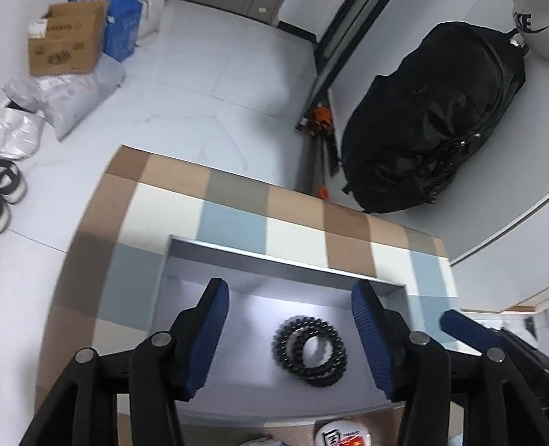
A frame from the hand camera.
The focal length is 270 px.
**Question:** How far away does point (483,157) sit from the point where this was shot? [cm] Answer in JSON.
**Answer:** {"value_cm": 39.3}

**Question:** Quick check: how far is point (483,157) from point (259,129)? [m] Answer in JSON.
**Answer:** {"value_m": 0.800}

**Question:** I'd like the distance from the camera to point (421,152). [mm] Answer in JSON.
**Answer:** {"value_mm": 413}

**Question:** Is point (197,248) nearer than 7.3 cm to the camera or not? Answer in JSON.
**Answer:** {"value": false}

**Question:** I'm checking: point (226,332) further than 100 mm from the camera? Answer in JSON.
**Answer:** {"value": true}

